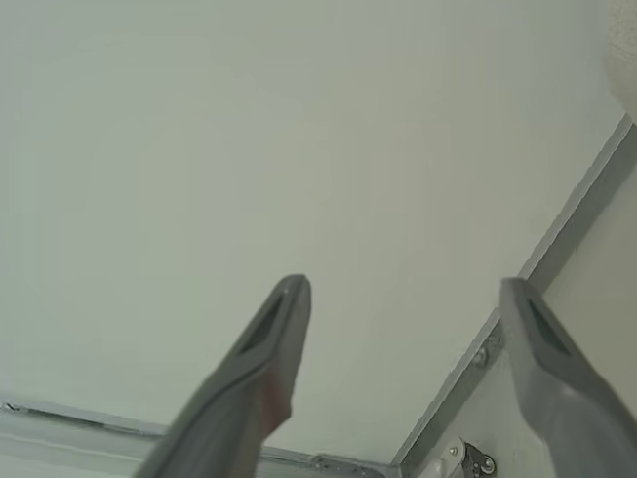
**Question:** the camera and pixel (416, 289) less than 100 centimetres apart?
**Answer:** yes

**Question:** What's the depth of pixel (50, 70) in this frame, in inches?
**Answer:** around 23.4 inches

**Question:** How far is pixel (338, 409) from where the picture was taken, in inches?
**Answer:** around 34.5 inches

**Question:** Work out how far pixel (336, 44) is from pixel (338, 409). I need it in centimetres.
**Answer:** around 62.4 centimetres

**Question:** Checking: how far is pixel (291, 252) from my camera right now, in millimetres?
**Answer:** around 719 millimetres

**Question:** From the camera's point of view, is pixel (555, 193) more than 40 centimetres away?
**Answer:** yes

